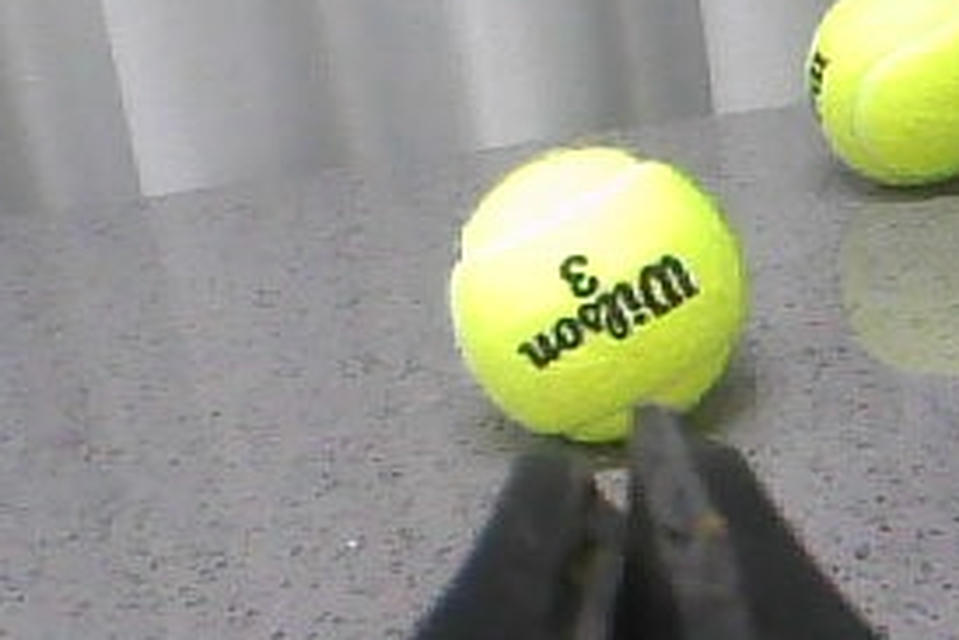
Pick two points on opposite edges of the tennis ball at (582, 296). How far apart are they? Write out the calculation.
Physical size ≈ 6.7 cm
Endpoints: (459, 352), (730, 229)
Size in the image = √((730 - 459)² + (352 - 229)²) = 298 px
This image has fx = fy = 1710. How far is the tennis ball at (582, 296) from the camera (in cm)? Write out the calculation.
Depth = focal length · physical size / size in the image = 1710 · 6.7 / 298 = 38.4 cm
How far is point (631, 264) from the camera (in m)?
0.37
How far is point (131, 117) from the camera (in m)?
0.67
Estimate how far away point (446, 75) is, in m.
0.68
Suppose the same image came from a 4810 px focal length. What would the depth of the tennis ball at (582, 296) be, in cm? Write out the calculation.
Depth = focal length · physical size / size in the image = 4810 · 6.7 / 298 = 108.1 cm
